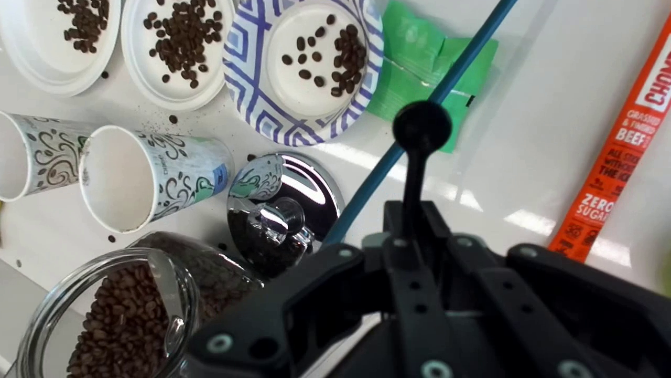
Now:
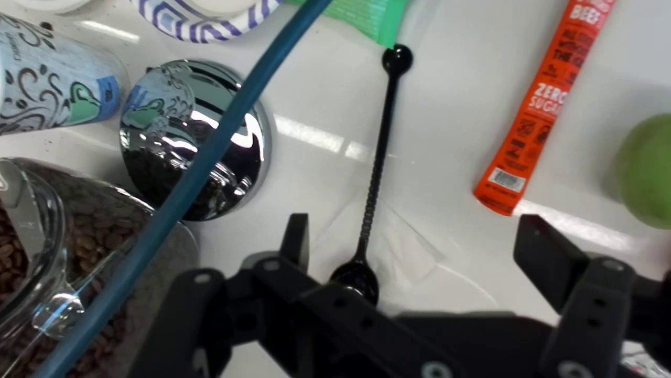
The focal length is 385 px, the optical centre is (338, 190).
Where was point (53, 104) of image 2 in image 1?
[185, 197]
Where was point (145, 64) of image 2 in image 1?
[247, 151]
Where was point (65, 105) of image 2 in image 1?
[192, 195]
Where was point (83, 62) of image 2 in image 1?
[204, 159]
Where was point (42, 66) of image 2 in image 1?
[179, 173]
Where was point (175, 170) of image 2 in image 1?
[269, 242]
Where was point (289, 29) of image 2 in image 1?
[366, 187]
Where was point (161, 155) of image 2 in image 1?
[258, 227]
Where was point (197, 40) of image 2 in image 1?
[289, 144]
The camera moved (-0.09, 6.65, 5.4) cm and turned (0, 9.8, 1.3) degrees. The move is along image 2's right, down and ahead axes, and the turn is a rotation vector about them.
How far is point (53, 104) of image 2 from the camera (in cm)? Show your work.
Same point in image 1: (185, 197)
Lens distortion: small
Without the rotation = (185, 197) rotated by (0, -9.8, -1.3) degrees = (103, 202)
Parallax in y = 202 - 104 = 98 px
Pixels from centre = 202 - 190 = 12 px
Depth = (focal length × move down - pixels from centre × move ahead) / parallax = (385 × 6.65 - 12 × 5.4) / 98 = (2560.25 - 64.8) / 98 = 2495.45 / 98 = 25.5 cm
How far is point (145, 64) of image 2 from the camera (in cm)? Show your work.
Same point in image 1: (247, 151)
Lens distortion: small
Without the rotation = (247, 151) rotated by (0, -9.8, -1.3) degrees = (173, 152)
Parallax in y = 152 - 64 = 88 px
Pixels from centre = 152 - 190 = -38 px
Depth = (focal length × move down - pixels from centre × move ahead) / parallax = (385 × 6.65 - (-38) × 5.4) / 88 = (2560.25 - (-205.2)) / 88 = 2765.45 / 88 = 31.4 cm
